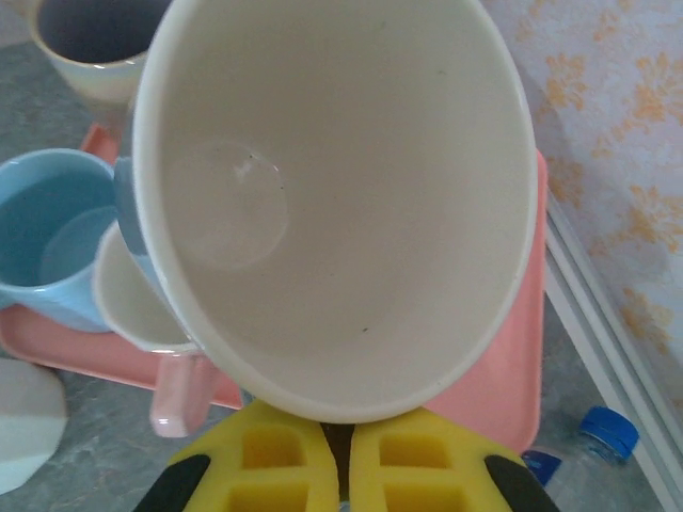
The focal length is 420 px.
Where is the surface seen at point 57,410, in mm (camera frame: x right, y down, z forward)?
(-187, 102, 268)

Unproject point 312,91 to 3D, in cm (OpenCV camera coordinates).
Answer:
(-0.9, -4.3, 11.0)

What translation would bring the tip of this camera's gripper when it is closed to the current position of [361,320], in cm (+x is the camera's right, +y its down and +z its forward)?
(0.3, -1.9, 0.6)

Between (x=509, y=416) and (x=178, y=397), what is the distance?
0.222 meters

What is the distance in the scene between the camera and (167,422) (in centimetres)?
18.8

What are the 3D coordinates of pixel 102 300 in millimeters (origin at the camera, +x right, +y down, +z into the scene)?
(-113, 22, 193)

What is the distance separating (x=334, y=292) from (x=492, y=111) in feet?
0.190

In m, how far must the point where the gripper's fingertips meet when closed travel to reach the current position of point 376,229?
0.049

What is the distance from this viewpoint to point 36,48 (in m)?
0.386

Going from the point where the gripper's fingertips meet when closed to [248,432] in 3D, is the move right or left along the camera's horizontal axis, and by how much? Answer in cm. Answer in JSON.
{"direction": "left", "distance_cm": 1.7}

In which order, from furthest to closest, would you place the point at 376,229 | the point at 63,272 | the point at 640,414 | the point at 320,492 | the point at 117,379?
1. the point at 640,414
2. the point at 63,272
3. the point at 117,379
4. the point at 376,229
5. the point at 320,492

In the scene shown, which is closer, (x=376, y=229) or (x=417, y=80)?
(x=417, y=80)

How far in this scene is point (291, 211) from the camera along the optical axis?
0.444 feet

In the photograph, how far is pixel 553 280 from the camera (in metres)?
0.359

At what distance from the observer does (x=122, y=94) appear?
0.257 meters

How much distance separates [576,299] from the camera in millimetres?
352

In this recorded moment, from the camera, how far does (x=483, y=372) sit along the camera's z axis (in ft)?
0.994

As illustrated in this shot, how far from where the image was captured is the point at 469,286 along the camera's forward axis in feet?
0.302

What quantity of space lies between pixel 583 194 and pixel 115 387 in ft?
1.379

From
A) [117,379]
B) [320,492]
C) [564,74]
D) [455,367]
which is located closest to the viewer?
[320,492]

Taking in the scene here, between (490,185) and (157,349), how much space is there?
0.161m

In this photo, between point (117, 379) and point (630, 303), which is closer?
point (117, 379)

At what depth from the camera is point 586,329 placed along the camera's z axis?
339 millimetres

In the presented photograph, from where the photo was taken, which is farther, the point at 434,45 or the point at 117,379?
the point at 117,379

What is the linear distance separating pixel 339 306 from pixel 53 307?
0.698 feet

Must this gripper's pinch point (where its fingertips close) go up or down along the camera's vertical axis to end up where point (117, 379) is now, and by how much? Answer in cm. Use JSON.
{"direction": "down", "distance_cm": 4.9}

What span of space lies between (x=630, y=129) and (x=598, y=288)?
14.0cm
